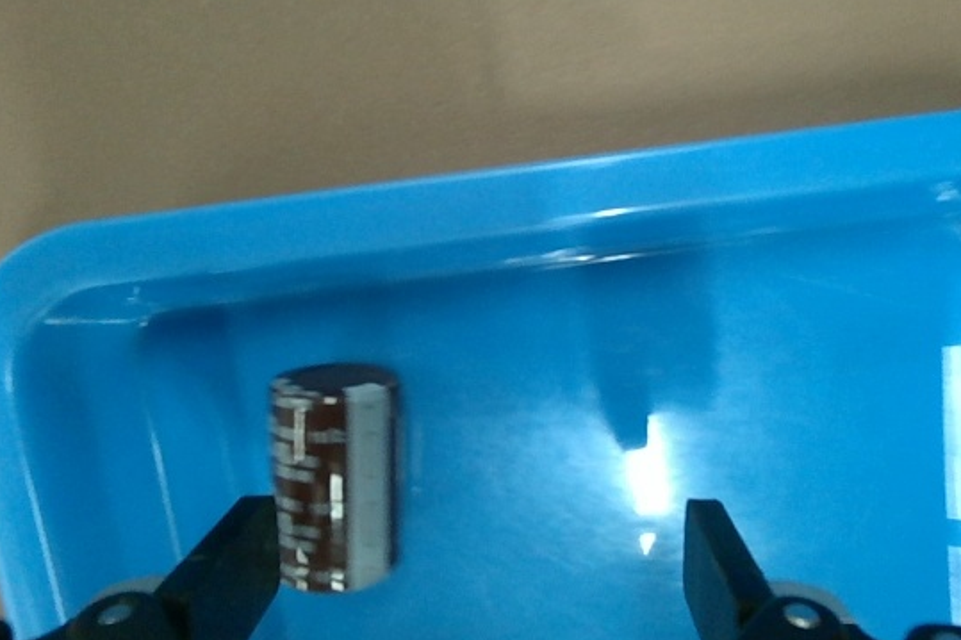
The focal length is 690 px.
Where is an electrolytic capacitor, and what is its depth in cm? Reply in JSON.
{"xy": [334, 428], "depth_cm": 15.2}
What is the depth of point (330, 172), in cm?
17.1
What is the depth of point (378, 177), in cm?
17.1
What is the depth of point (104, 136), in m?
0.17
